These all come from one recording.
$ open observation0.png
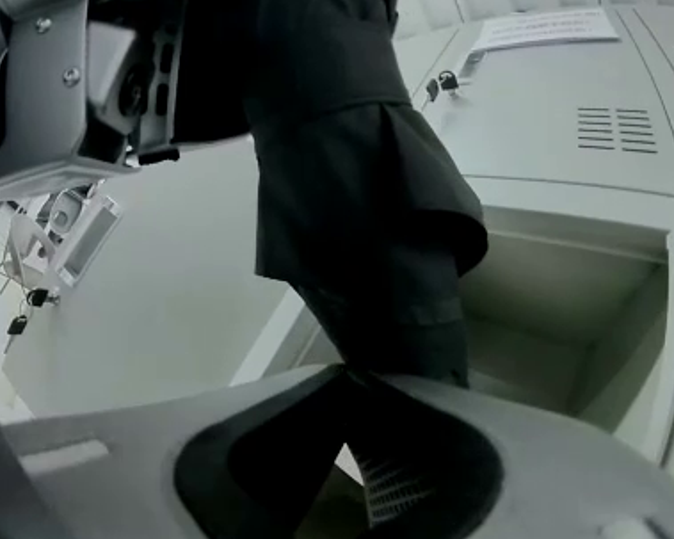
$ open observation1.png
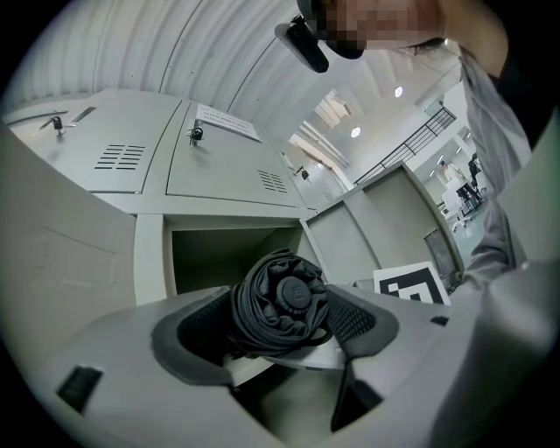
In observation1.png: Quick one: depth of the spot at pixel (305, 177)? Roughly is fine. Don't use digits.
Three hundred sixty-seven millimetres.
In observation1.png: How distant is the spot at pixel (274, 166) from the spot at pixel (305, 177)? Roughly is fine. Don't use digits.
Ninety-five millimetres.
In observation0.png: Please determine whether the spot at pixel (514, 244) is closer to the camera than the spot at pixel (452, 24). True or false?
True.
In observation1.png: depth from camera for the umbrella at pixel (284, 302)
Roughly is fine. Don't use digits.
Eighty-seven millimetres.
